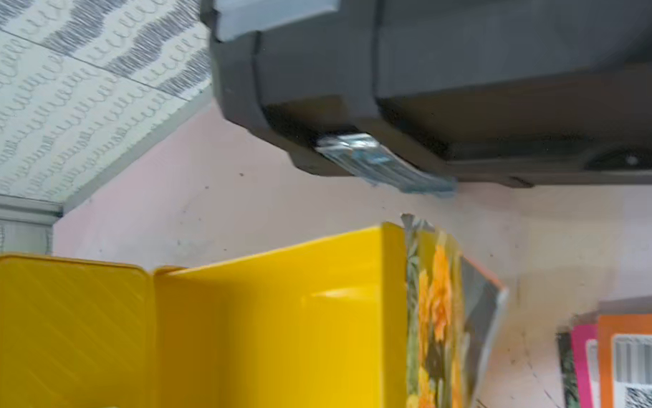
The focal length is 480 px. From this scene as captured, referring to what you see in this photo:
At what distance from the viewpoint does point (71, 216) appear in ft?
2.865

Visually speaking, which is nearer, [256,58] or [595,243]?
[256,58]

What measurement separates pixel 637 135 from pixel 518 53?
6.3cm

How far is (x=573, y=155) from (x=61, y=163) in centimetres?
78.6

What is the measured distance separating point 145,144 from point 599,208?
2.023ft

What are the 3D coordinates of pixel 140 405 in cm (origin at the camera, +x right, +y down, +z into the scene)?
(-10.0, 10.8, 30.6)

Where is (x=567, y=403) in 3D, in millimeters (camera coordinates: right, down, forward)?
(146, 113, 259)

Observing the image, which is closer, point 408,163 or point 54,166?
point 408,163

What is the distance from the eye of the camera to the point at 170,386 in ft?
1.151

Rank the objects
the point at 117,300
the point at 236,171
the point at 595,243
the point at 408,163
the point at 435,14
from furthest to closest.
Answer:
the point at 236,171, the point at 117,300, the point at 595,243, the point at 408,163, the point at 435,14

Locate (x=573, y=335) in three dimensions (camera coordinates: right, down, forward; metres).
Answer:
(0.149, 0.074, 0.261)

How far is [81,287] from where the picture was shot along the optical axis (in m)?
0.308

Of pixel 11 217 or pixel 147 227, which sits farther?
pixel 11 217

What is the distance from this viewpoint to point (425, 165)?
23.7 centimetres

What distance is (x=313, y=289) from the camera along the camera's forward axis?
33.5cm

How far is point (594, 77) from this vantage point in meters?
0.131

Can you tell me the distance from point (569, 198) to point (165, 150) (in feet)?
1.747

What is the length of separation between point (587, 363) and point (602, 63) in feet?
0.632

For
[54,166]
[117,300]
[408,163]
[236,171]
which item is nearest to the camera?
[408,163]

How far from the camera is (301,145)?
258 millimetres

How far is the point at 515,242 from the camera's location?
30.9 cm

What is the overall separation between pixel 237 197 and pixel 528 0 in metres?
0.446

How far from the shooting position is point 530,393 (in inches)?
11.12
